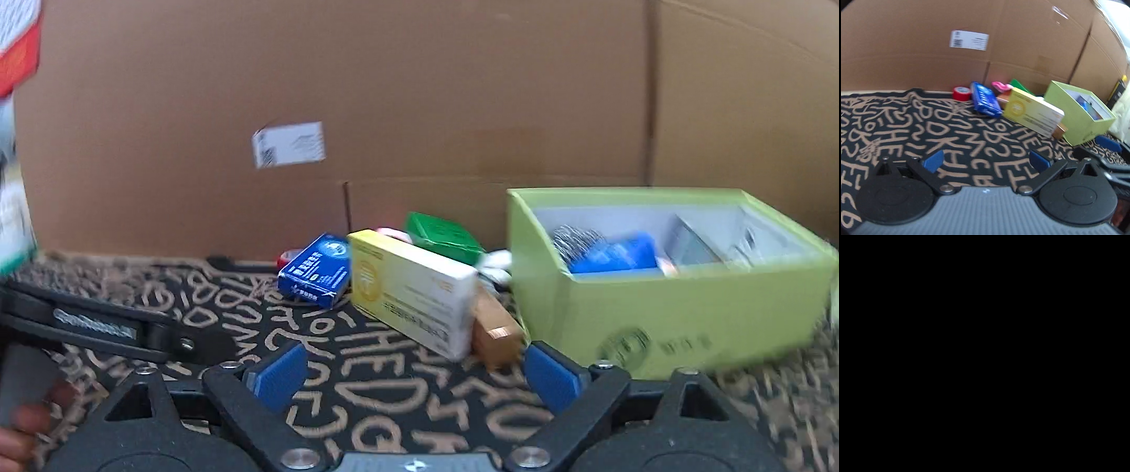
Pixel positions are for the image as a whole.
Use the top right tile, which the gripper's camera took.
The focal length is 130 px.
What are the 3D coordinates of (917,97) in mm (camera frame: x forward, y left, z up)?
(261, 148, 43)

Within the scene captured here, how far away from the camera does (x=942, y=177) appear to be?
154 mm

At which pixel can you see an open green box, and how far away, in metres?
(1081,112), 0.248 metres

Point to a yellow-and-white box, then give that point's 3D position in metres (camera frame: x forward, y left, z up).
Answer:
(1034,115), at (0.270, -0.100, 0.003)

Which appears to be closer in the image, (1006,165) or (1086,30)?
(1006,165)

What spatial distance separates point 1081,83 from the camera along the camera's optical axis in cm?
46.4

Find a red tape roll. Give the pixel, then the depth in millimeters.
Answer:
[961, 93], 302 millimeters

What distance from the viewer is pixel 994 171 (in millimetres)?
184

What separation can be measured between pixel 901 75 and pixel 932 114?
0.135 metres

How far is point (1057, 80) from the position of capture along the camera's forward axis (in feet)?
1.385

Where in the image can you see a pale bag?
(1123, 115)

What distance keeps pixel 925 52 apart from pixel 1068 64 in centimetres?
45.2

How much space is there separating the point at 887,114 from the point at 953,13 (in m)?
0.241

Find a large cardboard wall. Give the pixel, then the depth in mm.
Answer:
[967, 45], 269 mm

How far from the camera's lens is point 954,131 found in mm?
226

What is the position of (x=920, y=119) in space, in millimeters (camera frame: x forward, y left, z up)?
(224, 119, -3)

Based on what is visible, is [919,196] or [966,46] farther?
[966,46]

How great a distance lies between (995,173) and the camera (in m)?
0.181

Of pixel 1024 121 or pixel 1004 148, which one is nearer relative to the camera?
pixel 1004 148

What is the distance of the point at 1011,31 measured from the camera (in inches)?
10.68

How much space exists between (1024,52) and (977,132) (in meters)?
0.245

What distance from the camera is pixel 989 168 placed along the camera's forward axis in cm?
18.6

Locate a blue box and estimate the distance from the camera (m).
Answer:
(985, 99), 0.280 m
